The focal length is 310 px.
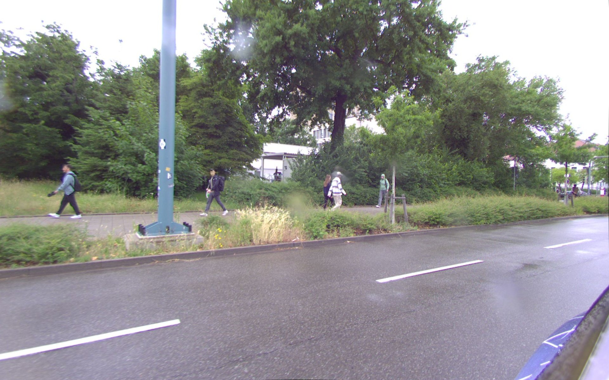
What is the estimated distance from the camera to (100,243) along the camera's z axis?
703cm

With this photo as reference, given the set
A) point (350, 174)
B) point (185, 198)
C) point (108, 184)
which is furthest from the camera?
point (350, 174)

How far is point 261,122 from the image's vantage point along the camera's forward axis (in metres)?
36.8

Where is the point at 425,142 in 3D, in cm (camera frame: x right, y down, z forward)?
(1178, -393, 2964)

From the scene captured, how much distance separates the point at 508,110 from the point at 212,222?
2935 cm

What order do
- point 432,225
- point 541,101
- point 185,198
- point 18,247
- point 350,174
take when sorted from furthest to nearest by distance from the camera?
point 541,101 → point 350,174 → point 185,198 → point 432,225 → point 18,247

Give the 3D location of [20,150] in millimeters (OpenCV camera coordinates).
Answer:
(-16131, -1982, 18126)

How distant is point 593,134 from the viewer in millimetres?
17103

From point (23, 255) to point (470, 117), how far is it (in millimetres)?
27520

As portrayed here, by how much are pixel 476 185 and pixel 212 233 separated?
24022mm

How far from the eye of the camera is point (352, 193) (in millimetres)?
16987

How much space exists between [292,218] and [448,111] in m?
22.0

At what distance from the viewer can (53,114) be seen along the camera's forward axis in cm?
1875

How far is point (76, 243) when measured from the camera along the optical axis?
19.1 feet

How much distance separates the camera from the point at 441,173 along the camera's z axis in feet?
69.1

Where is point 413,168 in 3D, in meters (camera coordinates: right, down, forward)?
(7.35, -1.09, 20.49)

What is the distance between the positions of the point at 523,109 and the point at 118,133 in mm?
28985

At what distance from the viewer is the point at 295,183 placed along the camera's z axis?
51.0 feet

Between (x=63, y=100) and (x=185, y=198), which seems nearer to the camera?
(x=185, y=198)

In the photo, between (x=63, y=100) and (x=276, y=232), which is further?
(x=63, y=100)

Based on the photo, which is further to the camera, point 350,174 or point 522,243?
point 350,174

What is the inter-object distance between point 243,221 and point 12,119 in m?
24.3

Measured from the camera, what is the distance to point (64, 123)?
21.0m
